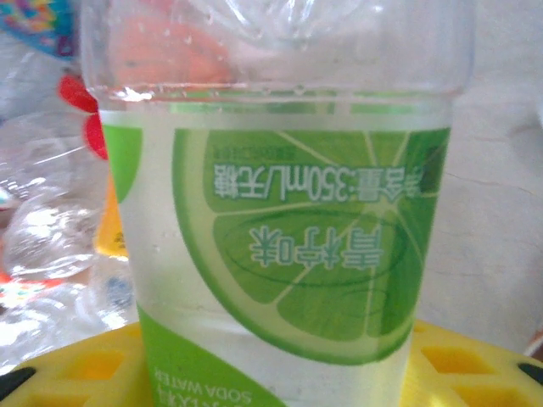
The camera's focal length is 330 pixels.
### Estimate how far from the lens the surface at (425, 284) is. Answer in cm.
That's 16.5 centimeters.

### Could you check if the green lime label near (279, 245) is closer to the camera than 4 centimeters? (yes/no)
no

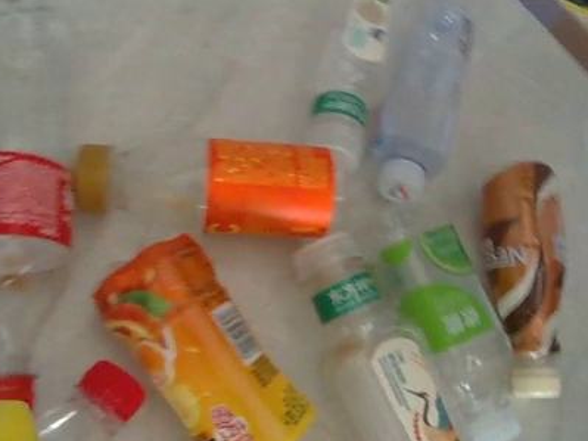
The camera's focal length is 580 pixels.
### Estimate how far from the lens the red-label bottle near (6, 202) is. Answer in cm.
That's 28.5 centimeters.

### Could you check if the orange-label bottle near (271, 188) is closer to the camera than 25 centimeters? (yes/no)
no

